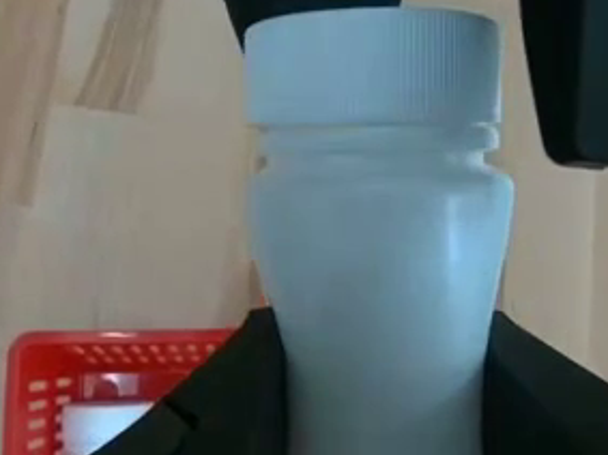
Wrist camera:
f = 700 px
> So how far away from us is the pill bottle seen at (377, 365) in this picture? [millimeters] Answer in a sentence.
The pill bottle seen at (377, 365) appears at a camera distance of 88 mm.
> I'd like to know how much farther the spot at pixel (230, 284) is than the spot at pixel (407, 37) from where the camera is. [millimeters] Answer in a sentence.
The depth offset of the spot at pixel (230, 284) relative to the spot at pixel (407, 37) is 235 mm.
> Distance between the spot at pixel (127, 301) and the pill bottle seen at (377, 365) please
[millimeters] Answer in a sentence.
The real-world distance between the spot at pixel (127, 301) and the pill bottle seen at (377, 365) is approximately 243 mm.
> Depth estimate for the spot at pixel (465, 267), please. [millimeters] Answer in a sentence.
The range from the camera to the spot at pixel (465, 267) is 88 mm.
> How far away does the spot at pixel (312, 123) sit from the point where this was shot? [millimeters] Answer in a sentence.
From the lens, the spot at pixel (312, 123) is about 88 mm away.
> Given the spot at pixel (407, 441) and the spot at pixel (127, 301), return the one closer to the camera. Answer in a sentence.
Between the spot at pixel (407, 441) and the spot at pixel (127, 301), the lens is nearest to the spot at pixel (407, 441).
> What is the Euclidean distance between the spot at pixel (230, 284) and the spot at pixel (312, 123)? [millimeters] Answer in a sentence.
A straight line from the spot at pixel (230, 284) to the spot at pixel (312, 123) would be 237 mm long.
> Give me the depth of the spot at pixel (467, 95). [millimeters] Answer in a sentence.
Measured from the camera, the spot at pixel (467, 95) is 87 mm away.
